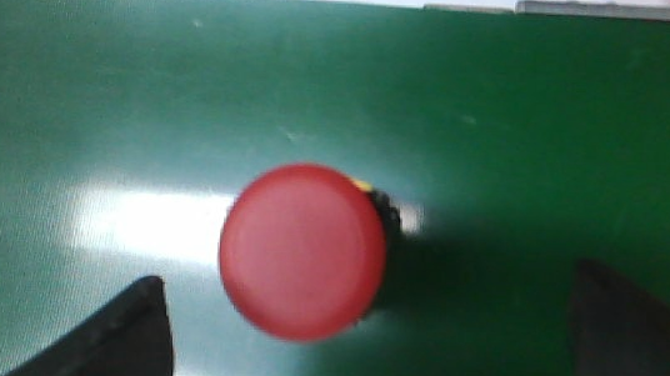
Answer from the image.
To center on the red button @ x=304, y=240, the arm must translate left.
